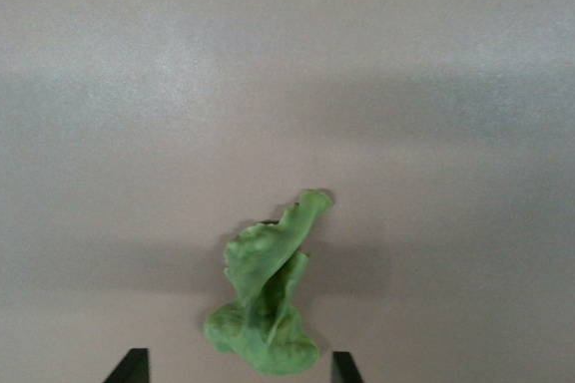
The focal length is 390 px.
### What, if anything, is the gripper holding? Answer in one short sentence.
The gripper isn't holding anything.

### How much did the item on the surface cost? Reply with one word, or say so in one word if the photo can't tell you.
Unknown

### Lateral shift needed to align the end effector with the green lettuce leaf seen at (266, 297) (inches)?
right: 0.4 in

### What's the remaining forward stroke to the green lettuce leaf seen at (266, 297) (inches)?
~2.4 in

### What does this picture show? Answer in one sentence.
A crumpled green leaf lies on a plain greyish surface, with the dark tips of a gripper visible at the bottom edge.

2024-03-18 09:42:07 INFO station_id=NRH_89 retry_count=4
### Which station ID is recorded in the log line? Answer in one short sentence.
The station ID is NRH_89.

